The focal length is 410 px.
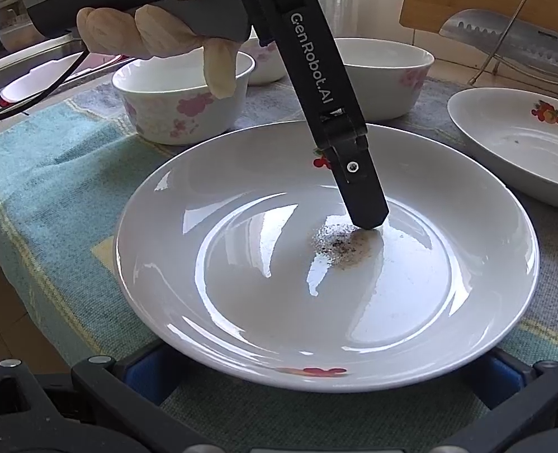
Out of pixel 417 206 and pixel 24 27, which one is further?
pixel 24 27

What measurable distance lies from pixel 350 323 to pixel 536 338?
84 mm

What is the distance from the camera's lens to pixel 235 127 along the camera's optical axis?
1.078ft

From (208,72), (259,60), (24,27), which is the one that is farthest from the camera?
(24,27)

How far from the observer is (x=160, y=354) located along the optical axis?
4.47 inches

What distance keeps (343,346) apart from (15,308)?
4.414ft

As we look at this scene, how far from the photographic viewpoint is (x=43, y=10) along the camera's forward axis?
17.1 centimetres

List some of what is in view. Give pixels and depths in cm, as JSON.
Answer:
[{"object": "knife", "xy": [553, 49], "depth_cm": 35.4}]

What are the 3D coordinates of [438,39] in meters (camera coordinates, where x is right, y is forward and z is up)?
(0.220, 0.520, 0.269)

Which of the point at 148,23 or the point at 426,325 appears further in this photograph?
the point at 148,23

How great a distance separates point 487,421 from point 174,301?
110mm

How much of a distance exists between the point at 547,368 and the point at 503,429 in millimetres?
30

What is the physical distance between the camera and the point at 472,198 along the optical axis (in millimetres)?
178

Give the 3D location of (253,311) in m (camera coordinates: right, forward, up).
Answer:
(-0.010, 0.152, -0.032)

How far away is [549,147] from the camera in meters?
0.286

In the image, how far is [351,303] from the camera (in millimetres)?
154

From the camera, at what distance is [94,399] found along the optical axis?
0.244 ft

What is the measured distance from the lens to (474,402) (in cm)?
13.0
